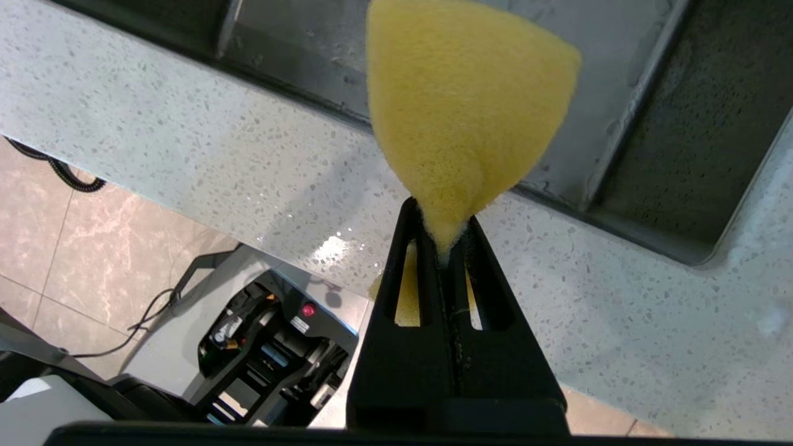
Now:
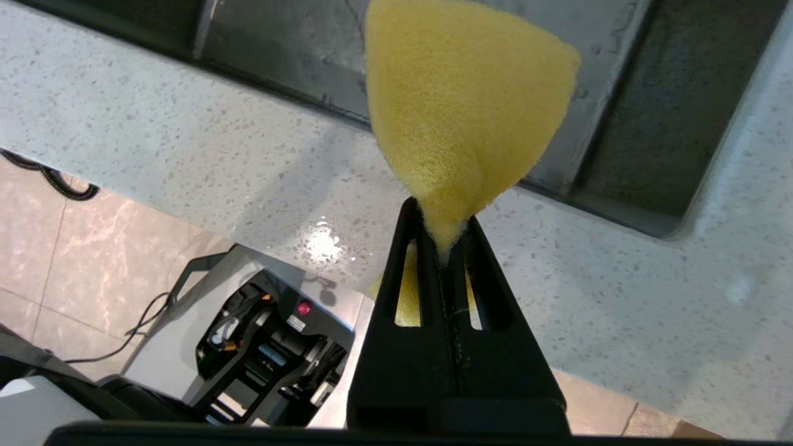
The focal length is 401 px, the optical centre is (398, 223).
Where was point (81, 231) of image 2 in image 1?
[86, 223]
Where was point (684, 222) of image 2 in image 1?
[716, 250]
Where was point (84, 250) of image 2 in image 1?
[88, 242]
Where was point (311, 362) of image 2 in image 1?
[313, 363]
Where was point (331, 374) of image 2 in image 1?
[331, 376]
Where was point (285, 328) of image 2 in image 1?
[289, 329]
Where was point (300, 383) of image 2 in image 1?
[300, 384]
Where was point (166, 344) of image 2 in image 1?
[168, 340]
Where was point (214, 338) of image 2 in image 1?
[217, 336]
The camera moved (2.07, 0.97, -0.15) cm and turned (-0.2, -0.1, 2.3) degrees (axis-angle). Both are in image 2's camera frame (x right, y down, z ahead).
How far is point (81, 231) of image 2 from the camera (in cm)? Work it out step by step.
Match in image 1: (86, 223)
Lens distortion: small
With the camera's turn undone = (86, 223) rotated by (0.2, 0.1, -2.3) degrees = (87, 234)
Parallax in x = 87 - 81 = 6 px, too small to triangulate
Estimated depth: about 131.2 cm
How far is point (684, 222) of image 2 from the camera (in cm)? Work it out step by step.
Match in image 1: (716, 250)
Lens distortion: small
With the camera's turn undone = (716, 250) rotated by (0.2, 0.1, -2.3) degrees = (718, 236)
Parallax in x = 718 - 684 = 34 px
Pixels from centre = 718 - 398 = 320 px
Depth = (focal length * move right - pixels from centre * move ahead) / parallax = (401 * 2.07 - 320 * (-0.15)) / 34 = (830.07 - (-48)) / 34 = 878.07 / 34 = 25.8 cm
